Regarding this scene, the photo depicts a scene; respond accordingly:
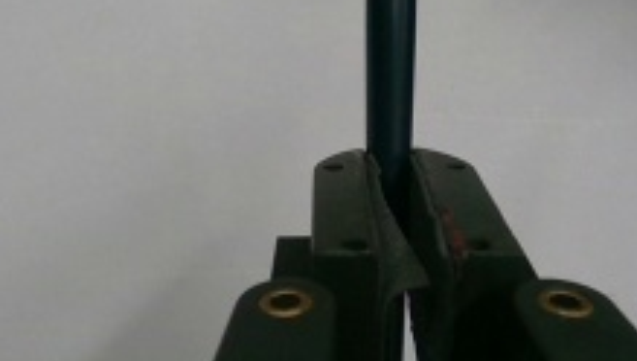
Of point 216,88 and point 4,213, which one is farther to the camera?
point 216,88

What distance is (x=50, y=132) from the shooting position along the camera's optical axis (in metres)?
0.194

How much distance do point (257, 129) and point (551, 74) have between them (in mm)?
114

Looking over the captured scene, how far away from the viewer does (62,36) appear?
0.694ft

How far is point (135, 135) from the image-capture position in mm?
198

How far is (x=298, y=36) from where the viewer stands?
8.93 inches

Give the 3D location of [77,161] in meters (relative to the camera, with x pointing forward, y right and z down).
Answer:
(0.190, -0.073, -0.006)

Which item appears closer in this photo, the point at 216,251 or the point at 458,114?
the point at 216,251

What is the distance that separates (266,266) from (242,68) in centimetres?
7.3

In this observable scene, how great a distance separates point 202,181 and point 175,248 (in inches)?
0.91

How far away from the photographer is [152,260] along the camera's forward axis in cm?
17.9

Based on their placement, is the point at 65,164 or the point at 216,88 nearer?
the point at 65,164

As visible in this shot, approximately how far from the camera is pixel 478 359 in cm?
7.2

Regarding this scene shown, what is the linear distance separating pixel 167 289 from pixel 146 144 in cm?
4.8

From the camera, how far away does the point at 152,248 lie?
0.592ft

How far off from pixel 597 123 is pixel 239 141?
5.10 inches

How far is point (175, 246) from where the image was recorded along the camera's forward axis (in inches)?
7.17

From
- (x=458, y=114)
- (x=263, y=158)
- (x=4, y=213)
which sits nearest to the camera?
(x=4, y=213)

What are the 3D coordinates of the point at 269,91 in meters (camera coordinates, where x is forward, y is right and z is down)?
(0.213, -0.017, -0.030)

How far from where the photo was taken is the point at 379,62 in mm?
92

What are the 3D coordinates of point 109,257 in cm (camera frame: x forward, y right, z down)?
(17.7, -5.9, 2.2)

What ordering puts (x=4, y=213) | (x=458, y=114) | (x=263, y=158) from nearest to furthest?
(x=4, y=213)
(x=263, y=158)
(x=458, y=114)
